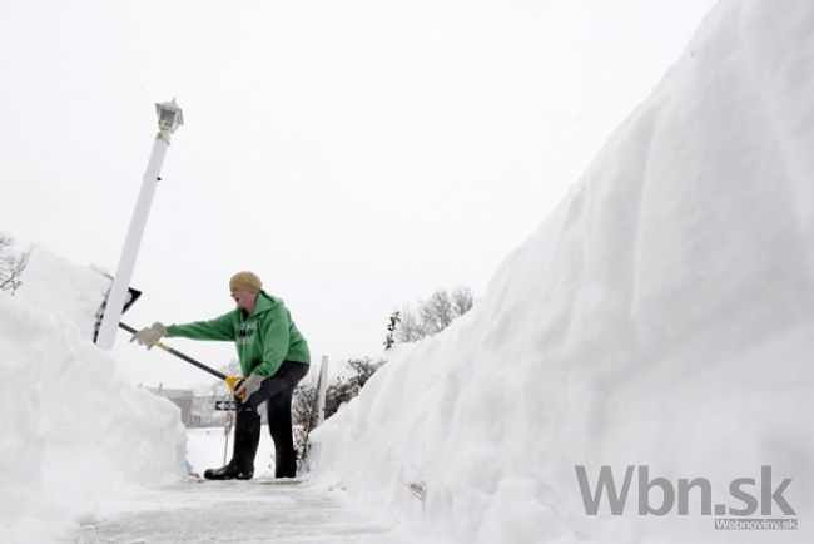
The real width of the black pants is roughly 0.42 m.
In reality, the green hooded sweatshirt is 0.64 m wide.
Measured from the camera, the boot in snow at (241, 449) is 4.54 m away.
